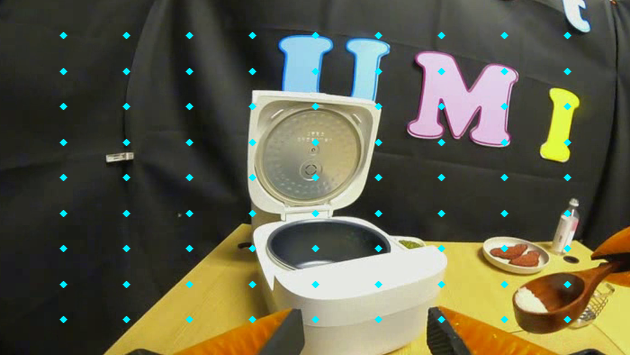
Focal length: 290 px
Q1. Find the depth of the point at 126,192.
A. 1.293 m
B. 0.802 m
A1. B. 0.802 m

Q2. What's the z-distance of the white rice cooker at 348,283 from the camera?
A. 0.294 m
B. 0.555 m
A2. A. 0.294 m

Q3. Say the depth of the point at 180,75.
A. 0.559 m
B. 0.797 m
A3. B. 0.797 m

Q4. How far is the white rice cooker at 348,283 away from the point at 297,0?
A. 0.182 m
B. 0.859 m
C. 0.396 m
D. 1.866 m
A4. B. 0.859 m

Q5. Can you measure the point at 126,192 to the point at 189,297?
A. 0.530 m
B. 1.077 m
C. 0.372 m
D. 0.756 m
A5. A. 0.530 m

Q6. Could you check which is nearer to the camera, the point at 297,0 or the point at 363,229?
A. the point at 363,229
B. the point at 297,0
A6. A. the point at 363,229

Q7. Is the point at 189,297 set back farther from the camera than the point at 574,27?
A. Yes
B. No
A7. B. No

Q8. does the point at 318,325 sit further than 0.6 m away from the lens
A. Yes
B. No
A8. B. No

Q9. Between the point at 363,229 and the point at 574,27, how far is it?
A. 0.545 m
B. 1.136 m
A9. B. 1.136 m

